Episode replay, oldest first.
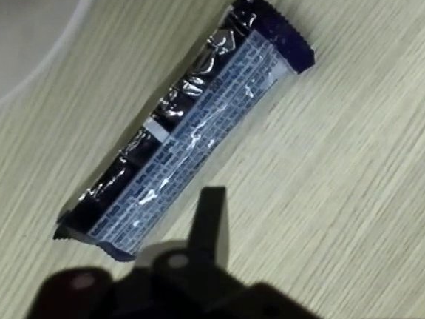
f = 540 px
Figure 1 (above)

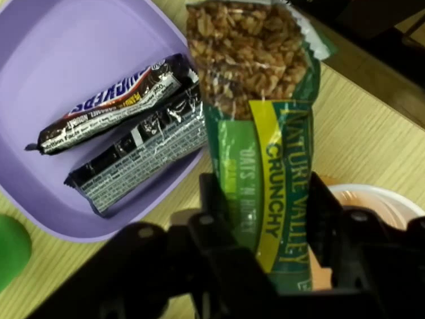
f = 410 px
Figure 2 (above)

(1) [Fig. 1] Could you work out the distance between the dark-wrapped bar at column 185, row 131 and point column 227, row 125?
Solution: 0.8 inches
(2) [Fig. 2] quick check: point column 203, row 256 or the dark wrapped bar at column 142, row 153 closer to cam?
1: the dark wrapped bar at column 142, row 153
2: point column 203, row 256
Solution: 2: point column 203, row 256
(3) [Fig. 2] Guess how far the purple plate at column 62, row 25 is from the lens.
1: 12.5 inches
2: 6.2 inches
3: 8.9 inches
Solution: 1: 12.5 inches
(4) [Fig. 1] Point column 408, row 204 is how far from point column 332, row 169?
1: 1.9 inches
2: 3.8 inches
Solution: 1: 1.9 inches
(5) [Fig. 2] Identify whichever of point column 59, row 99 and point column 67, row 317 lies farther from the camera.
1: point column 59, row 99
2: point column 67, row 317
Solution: 1: point column 59, row 99
